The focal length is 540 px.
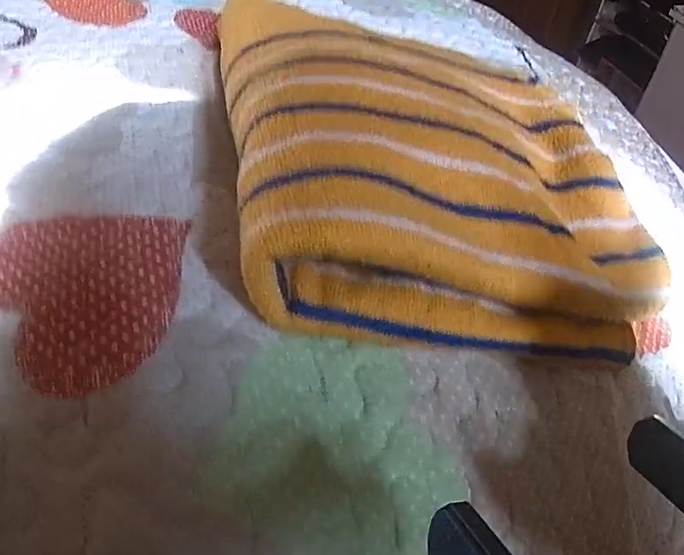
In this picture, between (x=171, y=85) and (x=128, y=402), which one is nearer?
(x=128, y=402)

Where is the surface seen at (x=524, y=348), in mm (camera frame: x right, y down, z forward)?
(78, 27, 217)

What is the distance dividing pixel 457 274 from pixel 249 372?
83mm

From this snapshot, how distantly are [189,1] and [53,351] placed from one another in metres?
0.410

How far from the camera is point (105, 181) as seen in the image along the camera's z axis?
0.236 m

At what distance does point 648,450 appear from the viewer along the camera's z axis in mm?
159

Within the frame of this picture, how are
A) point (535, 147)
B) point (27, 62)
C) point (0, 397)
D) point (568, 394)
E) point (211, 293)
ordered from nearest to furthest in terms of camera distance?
point (0, 397) < point (211, 293) < point (568, 394) < point (535, 147) < point (27, 62)

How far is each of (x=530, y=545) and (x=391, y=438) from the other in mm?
66

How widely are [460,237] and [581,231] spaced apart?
0.302ft

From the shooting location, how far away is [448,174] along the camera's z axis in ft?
0.722

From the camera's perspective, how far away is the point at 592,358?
231mm

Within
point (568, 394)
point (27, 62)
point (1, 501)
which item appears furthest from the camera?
point (27, 62)

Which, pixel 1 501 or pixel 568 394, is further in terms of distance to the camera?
pixel 568 394

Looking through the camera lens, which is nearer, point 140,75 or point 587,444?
point 587,444

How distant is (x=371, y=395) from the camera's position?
7.46 inches

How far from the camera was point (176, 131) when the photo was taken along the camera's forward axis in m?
0.281

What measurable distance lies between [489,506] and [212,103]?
0.864 ft

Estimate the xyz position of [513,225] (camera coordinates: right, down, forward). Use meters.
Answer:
(0.072, -0.023, 0.219)

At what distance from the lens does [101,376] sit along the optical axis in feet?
0.531

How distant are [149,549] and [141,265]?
11.2cm

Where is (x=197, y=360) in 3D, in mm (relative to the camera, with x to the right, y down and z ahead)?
(-49, 28, 177)

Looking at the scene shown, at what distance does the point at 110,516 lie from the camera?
0.429 ft

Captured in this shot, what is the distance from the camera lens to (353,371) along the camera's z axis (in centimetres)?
19.4
